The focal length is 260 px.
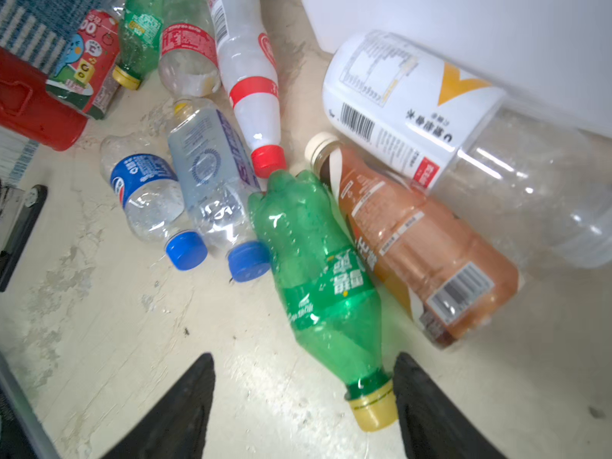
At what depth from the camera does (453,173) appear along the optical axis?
148mm

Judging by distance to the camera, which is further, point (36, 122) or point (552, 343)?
point (36, 122)

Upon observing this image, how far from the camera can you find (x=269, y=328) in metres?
0.221

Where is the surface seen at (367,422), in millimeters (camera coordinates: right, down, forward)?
(34, 100, 145)

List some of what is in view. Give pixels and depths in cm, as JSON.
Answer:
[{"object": "yellow-capped green bottle", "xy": [323, 270], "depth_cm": 15.4}, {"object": "orange-brown tea bottle", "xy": [418, 246], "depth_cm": 13.7}, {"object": "white-labelled bottle", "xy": [399, 103], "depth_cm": 15.2}]

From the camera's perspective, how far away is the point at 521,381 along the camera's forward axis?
0.516 ft

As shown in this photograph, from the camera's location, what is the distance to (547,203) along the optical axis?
137 mm

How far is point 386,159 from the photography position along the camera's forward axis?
171 mm

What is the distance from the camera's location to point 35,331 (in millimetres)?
328

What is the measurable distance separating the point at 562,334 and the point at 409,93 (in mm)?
162

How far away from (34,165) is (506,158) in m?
0.627

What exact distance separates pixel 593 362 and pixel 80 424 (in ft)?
1.429

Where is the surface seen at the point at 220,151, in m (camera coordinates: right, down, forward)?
(-0.071, -0.060, 0.212)

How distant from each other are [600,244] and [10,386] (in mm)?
580

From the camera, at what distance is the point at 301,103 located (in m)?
0.261

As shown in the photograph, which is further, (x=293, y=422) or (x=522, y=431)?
(x=293, y=422)

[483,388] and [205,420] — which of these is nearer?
[205,420]

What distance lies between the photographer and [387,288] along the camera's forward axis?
0.508 feet
